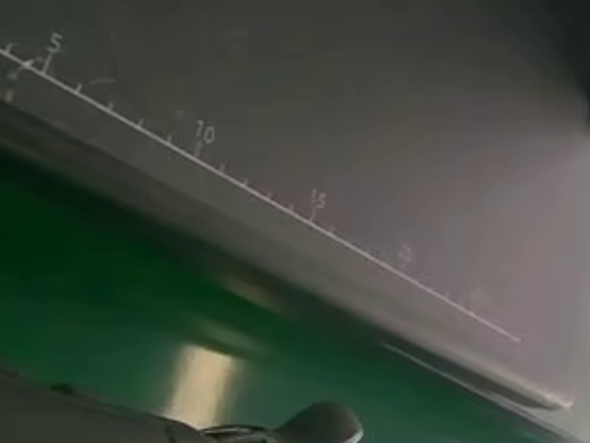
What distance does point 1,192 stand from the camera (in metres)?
0.241

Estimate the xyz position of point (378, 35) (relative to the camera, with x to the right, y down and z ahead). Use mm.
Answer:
(29, -62, 295)

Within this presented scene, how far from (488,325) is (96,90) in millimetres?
182

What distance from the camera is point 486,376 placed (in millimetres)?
343

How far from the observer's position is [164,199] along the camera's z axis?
0.243 metres

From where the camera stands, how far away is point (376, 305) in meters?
0.295

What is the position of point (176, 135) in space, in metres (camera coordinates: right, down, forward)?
(-0.030, -0.023, 0.244)

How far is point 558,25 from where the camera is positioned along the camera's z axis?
370 millimetres

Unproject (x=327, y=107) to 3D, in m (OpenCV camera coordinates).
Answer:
(0.011, -0.036, 0.279)

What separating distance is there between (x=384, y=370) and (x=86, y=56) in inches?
6.91

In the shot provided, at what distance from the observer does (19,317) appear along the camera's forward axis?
24.6 cm

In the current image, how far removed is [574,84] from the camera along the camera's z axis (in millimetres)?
379

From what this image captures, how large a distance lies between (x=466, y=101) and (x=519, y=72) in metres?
0.039

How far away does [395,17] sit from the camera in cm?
30.0

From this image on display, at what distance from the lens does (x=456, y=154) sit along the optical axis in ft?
1.060
